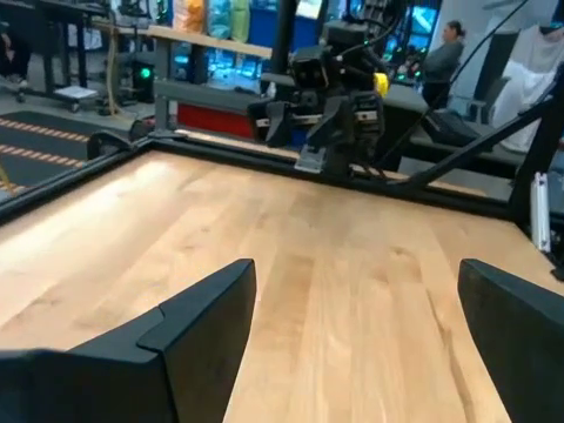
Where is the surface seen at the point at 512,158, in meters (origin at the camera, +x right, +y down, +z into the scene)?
(0.607, -0.141, 0.942)

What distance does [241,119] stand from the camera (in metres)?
2.408

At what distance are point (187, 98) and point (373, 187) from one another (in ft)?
6.542

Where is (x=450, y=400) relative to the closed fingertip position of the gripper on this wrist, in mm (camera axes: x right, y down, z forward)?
(119, 137, 194)

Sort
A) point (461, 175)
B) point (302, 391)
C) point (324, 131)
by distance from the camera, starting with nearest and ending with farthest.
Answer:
point (302, 391) < point (324, 131) < point (461, 175)

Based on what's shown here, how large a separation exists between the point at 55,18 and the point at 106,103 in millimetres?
892

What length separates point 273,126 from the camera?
1.578 ft

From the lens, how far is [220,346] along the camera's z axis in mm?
81

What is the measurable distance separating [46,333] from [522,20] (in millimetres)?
5717

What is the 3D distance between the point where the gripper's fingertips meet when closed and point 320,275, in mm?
346

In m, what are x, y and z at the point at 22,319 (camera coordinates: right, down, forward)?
(-0.210, 0.088, 0.330)

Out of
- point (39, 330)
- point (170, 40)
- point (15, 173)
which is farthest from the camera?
point (15, 173)

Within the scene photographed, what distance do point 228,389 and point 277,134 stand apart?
40.8 centimetres

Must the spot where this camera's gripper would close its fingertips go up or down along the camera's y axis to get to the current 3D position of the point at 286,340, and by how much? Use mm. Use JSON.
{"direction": "down", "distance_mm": 96}

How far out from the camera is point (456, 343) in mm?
365

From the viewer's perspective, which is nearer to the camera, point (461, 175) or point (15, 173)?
point (461, 175)

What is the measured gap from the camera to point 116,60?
453.8 cm

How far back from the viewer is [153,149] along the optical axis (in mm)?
768

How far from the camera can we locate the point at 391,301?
41.9 cm

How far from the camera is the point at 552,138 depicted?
638 millimetres

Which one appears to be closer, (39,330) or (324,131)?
(39,330)

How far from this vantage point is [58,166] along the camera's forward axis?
2764mm

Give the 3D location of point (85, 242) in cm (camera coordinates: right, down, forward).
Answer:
(-21.8, 3.5, 44.7)

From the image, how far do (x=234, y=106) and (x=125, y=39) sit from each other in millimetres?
3018

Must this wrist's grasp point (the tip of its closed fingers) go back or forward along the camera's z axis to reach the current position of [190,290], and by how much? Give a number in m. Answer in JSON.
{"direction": "back", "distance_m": 0.023}

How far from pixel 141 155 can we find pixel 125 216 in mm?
253
